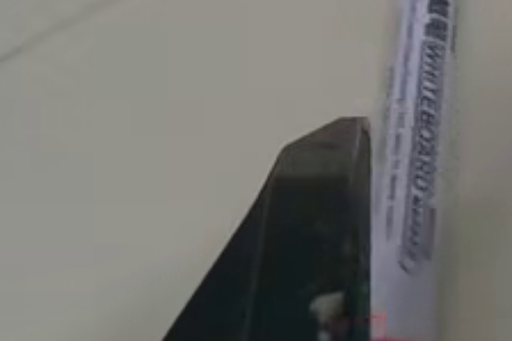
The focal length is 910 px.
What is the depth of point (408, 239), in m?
0.170
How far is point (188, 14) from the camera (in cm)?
22.1
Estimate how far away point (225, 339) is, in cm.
6.7
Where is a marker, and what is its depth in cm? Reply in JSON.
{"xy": [419, 83], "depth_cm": 18.6}
